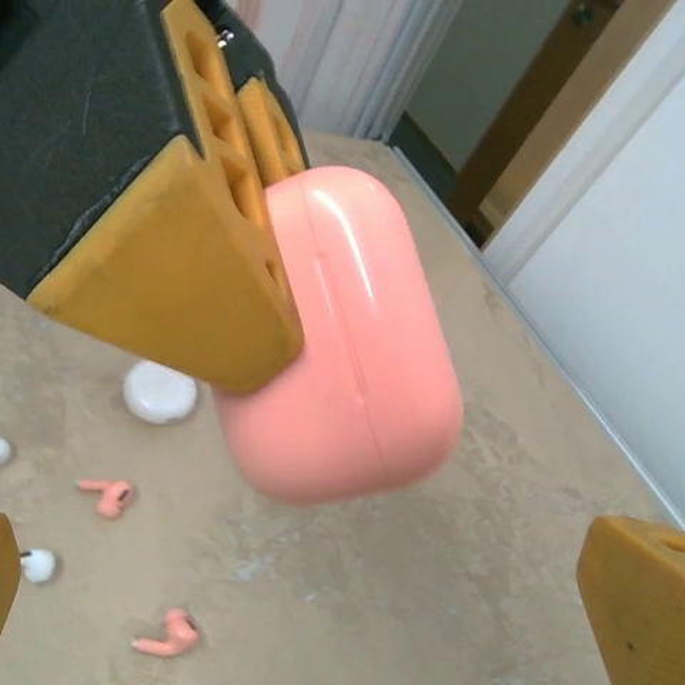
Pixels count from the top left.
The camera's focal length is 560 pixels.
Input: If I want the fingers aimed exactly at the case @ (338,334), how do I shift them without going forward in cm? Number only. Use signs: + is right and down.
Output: 1, -3
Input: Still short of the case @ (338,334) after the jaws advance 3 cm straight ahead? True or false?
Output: false
